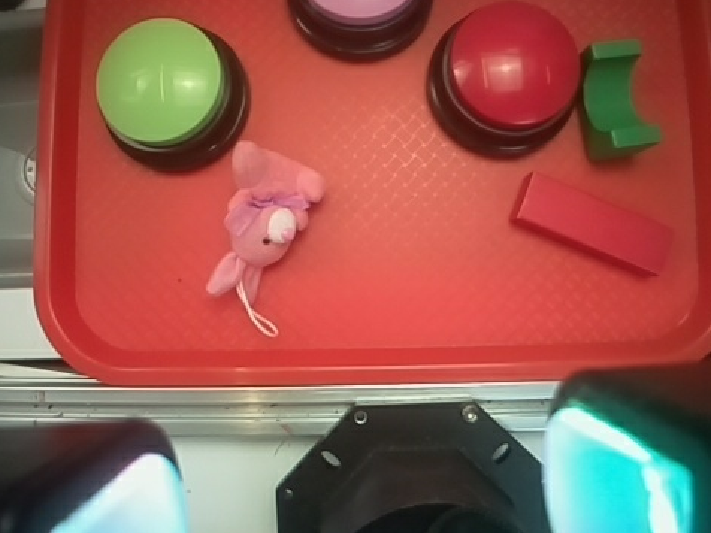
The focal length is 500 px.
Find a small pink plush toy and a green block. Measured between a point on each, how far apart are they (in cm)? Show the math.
Small pink plush toy: pixel (272, 199), depth ≈ 26.4 cm
Green block: pixel (614, 130), depth ≈ 27.9 cm
Offset in the image plane ≈ 19.8 cm
Depth offset = 27.9 − 26.4 = 1.5 cm
Total distance = √(offset in the image plane² + depth offset²) = √(19.8² + 1.5²) = 19.9 cm
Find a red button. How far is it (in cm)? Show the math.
Location: (514, 60)
Opposite edges: (450, 65), (578, 65)
Size in the image = 578 − 450 = 128 px
Physical size ≈ 7.0 cm
Distance = focal length × physical size ÷ size in the image = 500 × 7.0 ÷ 128 = 27.3 cm
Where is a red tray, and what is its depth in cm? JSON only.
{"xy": [408, 284], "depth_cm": 28.7}
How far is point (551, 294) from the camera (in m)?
0.288
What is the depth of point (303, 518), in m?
0.263
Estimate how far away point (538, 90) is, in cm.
25.9
